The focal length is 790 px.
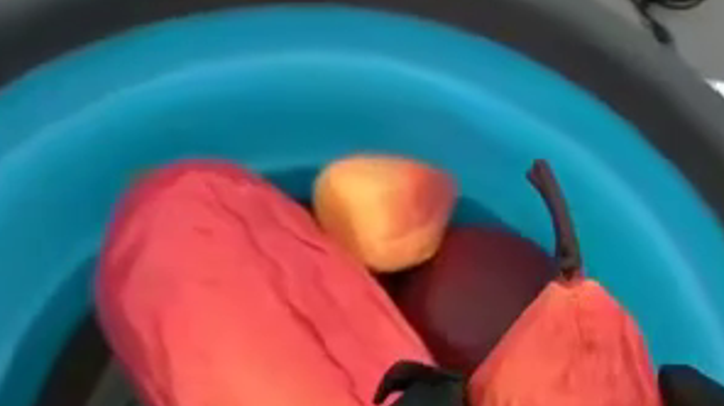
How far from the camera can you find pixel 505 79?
176mm

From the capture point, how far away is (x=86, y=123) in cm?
17.6

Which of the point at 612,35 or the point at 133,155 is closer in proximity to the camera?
the point at 612,35

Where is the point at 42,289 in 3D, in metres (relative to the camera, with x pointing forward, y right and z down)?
(0.185, -0.069, 0.019)

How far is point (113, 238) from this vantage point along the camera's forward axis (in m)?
0.167

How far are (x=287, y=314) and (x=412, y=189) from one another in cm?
4.4

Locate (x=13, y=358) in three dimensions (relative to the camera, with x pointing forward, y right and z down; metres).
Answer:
(0.185, -0.075, 0.034)

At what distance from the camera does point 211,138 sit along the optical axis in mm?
187

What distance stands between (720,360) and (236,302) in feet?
0.329

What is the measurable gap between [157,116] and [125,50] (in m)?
0.015

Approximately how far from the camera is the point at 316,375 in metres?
0.150

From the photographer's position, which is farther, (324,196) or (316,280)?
(324,196)

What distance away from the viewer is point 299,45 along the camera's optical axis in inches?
7.13

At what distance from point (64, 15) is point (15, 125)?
0.080ft

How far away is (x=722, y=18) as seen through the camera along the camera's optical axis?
1.510m

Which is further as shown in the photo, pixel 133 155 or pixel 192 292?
pixel 133 155

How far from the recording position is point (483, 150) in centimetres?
18.6

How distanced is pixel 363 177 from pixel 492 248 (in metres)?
0.034

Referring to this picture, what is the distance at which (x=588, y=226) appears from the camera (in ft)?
0.583

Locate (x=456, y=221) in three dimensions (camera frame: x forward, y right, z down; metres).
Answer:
(0.197, 0.024, 0.005)
